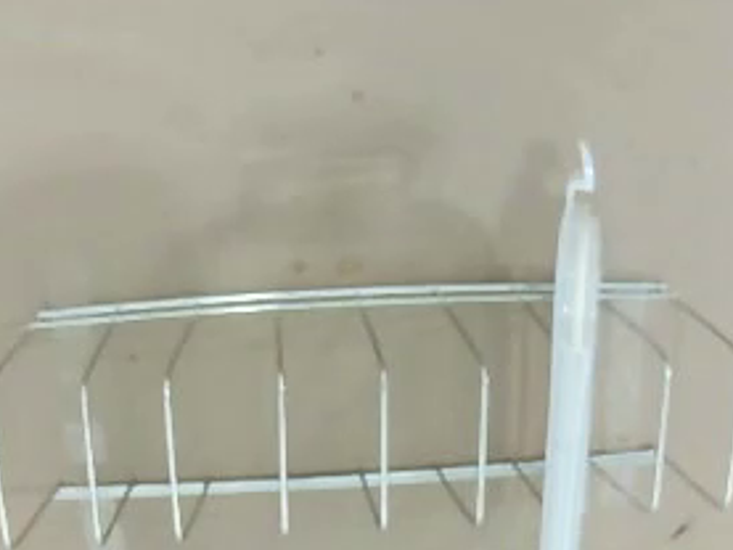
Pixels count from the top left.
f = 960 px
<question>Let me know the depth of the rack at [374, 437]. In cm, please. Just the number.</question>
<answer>45.5</answer>
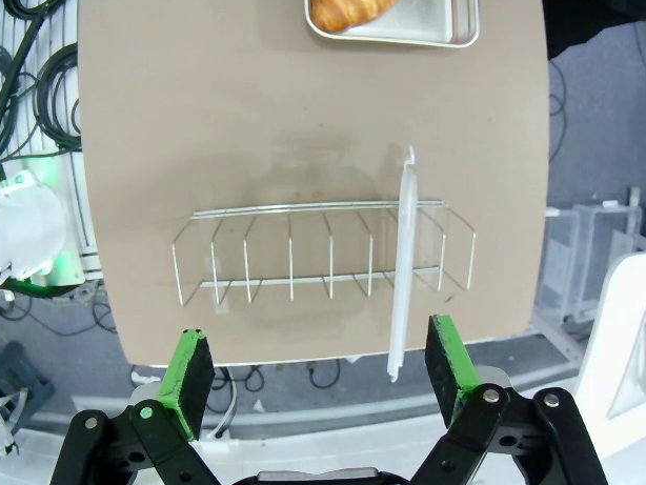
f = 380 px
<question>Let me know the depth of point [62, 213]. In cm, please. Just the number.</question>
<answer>54.3</answer>
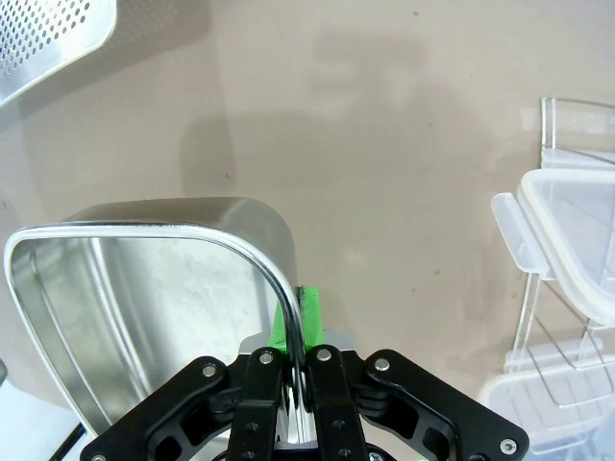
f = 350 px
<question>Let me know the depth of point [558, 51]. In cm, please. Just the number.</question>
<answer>20.6</answer>
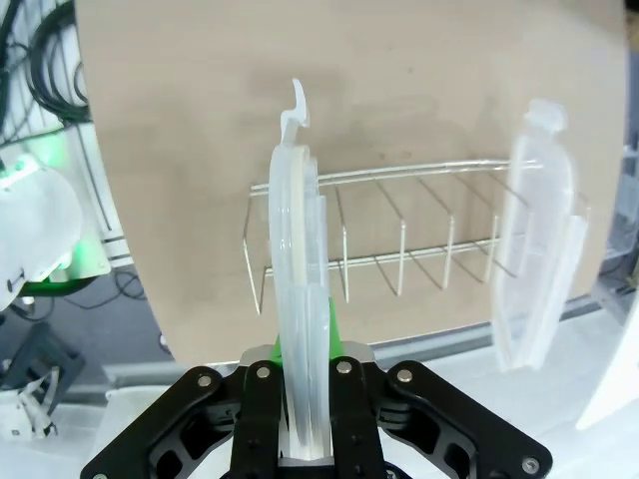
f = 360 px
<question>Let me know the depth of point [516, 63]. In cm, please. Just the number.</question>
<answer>29.1</answer>
